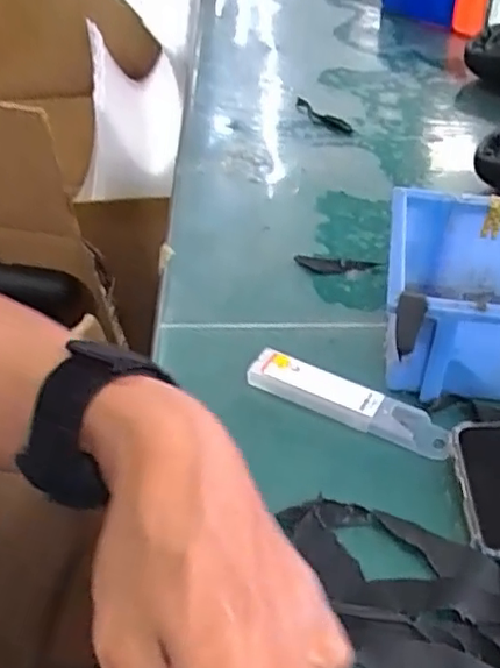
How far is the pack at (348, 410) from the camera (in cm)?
40.8
